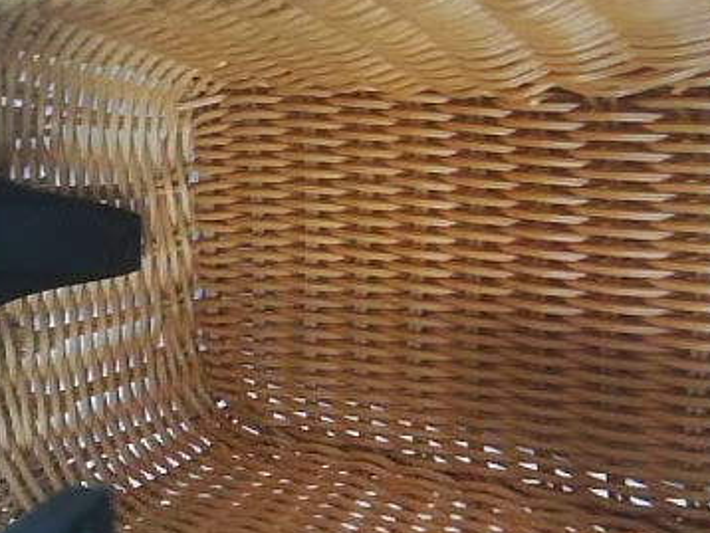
### How much distance lies between the spot at pixel [659, 395] and the spot at pixel [352, 109], point to point? (Unit: cm)
about 12.4 cm

### How much distance lies between the spot at pixel [16, 353] and the spot at pixel [64, 197], point to point? (Unit: cm)
about 5.0 cm

### How much distance lies between the spot at pixel [106, 411] and the spot at pixel [574, 62], point to point? (Unit: cm)
about 19.0 cm

### Of the spot at pixel [659, 395] and the spot at pixel [16, 353], which sits deeper in the scene?
the spot at pixel [16, 353]

### How far into the scene is the spot at pixel [352, 109], counting from the camera? (Unit: cm)
about 30.8 cm

### Camera distance of the spot at pixel [64, 197]? (Unit: cm)
about 30.6 cm

### depth of the spot at pixel [399, 72]
(Unit: cm)
about 27.1 cm

